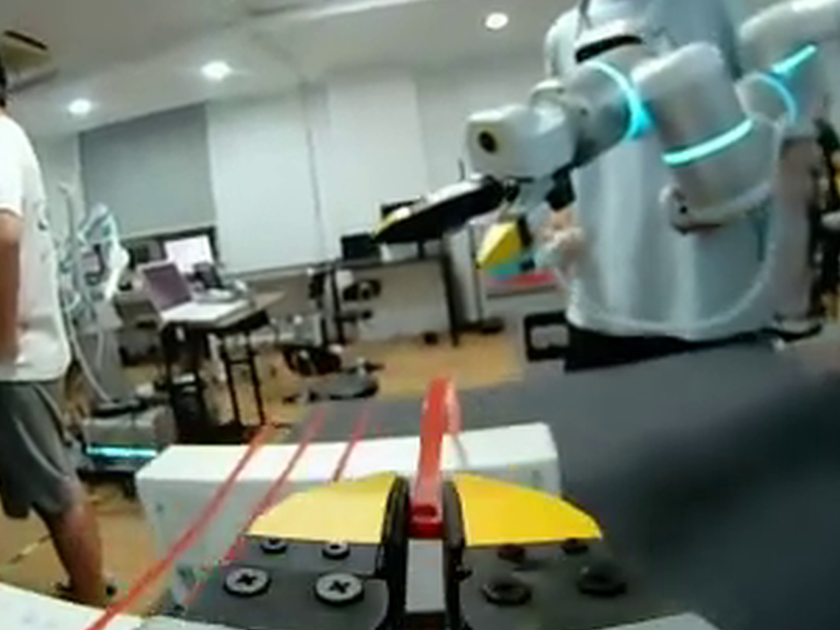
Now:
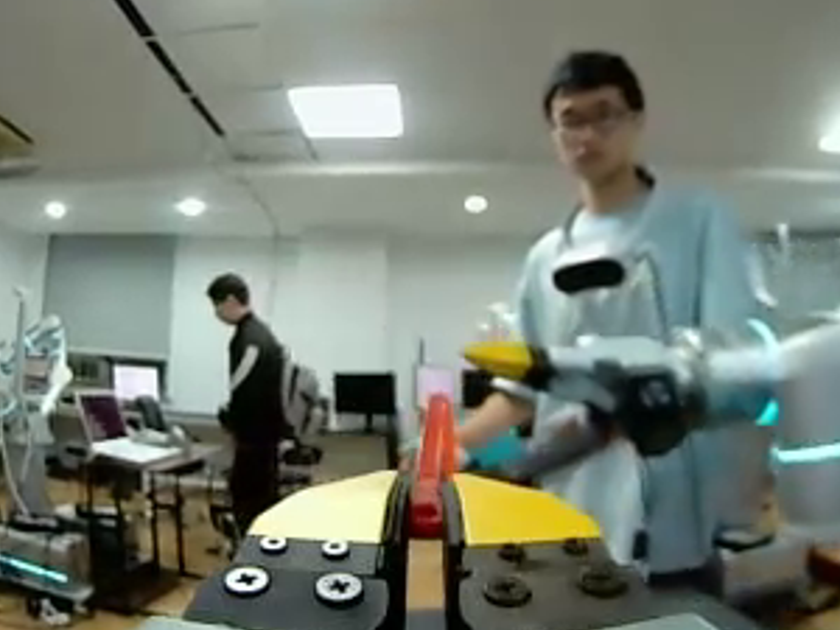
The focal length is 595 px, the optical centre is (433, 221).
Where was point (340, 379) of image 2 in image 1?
[386, 210]
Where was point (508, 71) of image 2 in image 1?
out of view
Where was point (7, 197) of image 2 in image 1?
[31, 106]
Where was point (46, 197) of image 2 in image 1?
[69, 97]
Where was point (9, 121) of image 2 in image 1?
[21, 34]
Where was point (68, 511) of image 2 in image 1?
[147, 389]
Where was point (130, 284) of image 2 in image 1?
[168, 158]
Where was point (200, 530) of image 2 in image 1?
[275, 382]
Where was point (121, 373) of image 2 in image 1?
[173, 248]
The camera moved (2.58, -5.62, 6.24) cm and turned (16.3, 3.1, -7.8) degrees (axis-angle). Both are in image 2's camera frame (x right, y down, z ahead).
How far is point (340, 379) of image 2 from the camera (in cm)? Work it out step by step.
In image 1: (386, 210)
Lens distortion: small
Corrected for the turn = (386, 210) rotated by (-16.3, -3.1, 7.8) degrees = (341, 374)
Disparity in y = 374 - 379 = -5 px, too small to triangulate
Depth by eye ≈ 445.1 cm
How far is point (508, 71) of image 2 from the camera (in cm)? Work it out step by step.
In image 1: out of view, so can't triangulate
Depth by eye ≈ 300.8 cm
